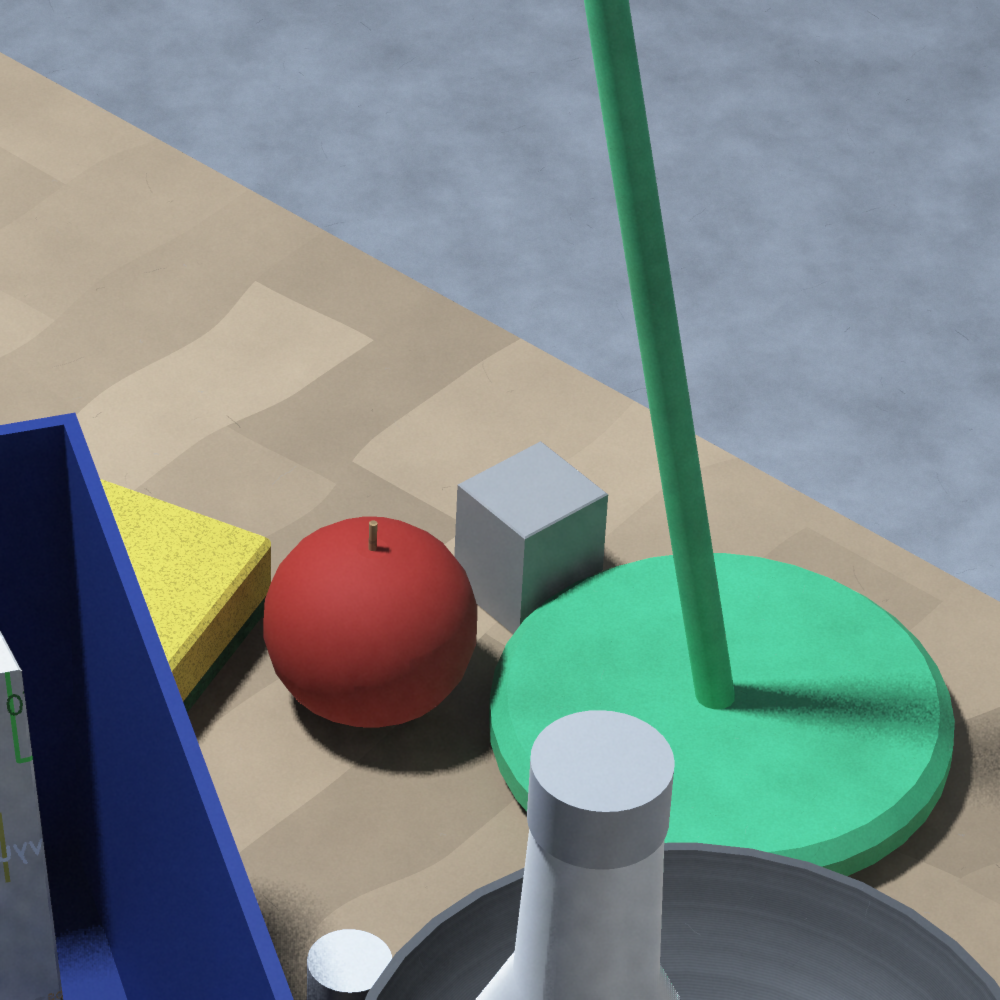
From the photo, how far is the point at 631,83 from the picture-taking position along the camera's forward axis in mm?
1183

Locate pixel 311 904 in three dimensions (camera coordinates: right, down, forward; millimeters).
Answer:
(-56, 119, 1281)

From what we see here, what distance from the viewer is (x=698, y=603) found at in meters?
1.297

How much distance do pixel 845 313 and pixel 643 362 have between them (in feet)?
5.249

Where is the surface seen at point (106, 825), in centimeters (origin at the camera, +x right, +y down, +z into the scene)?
(-11.1, 9.2, 122.7)

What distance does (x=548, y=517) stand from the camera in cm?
134.9

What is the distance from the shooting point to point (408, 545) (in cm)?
131.3

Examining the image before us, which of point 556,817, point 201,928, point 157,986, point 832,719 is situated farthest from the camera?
point 832,719

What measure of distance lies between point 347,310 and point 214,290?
47 mm

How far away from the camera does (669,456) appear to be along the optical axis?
1.263 metres

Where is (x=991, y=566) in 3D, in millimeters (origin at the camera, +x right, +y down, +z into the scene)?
(300, 41, 2652)

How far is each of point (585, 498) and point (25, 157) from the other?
0.301m

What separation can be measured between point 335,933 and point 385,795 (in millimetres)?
96

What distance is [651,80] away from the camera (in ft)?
9.907

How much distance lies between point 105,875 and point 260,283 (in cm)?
31.6

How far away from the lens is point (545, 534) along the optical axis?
4.423 ft

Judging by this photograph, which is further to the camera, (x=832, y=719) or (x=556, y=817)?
(x=832, y=719)

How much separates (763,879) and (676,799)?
5.9cm

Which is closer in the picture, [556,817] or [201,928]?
[556,817]

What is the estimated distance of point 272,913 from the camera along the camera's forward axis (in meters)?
1.277

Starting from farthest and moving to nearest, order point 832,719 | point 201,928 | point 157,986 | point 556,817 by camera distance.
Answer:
point 832,719 > point 157,986 > point 201,928 > point 556,817

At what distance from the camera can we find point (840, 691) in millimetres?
1332
